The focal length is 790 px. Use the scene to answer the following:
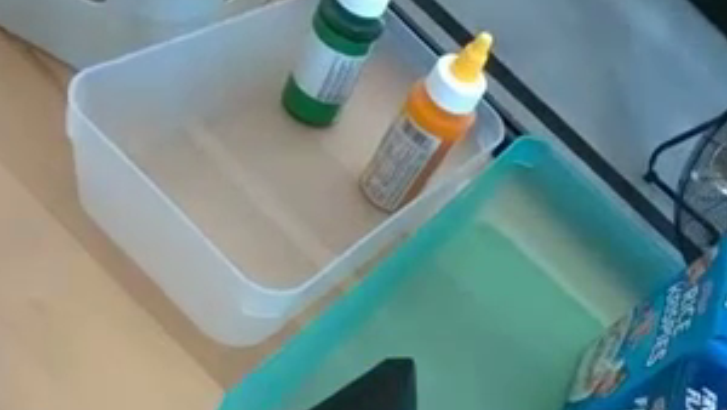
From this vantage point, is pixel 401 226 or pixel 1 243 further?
pixel 401 226

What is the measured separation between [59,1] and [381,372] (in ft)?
1.137

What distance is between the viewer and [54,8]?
40.3 centimetres

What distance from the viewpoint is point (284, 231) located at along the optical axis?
0.420 m

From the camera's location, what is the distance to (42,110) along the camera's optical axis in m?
0.413

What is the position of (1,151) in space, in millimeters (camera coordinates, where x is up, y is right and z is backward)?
(23, -159, -391)

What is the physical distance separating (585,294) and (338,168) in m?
0.165

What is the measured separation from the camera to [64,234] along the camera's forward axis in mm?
377

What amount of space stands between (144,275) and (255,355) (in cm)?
6.1

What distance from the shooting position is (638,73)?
2249mm

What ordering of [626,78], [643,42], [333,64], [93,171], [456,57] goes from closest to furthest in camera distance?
[93,171], [456,57], [333,64], [626,78], [643,42]

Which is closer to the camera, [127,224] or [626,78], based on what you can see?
[127,224]

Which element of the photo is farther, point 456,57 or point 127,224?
point 456,57

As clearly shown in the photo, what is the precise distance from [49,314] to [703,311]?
0.922 feet

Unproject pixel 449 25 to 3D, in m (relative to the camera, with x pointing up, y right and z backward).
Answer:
(0.455, 0.226, -2.034)

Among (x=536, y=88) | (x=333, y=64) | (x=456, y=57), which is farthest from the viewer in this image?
(x=536, y=88)

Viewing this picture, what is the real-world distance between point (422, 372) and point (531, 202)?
0.417ft

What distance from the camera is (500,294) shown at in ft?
1.459

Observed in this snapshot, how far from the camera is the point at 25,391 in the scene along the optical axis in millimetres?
330

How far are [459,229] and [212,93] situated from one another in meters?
0.151

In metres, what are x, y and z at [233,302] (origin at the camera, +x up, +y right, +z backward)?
(-0.040, -0.051, -0.335)

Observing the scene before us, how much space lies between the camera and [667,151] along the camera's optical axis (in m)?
1.970

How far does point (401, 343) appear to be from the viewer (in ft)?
1.317
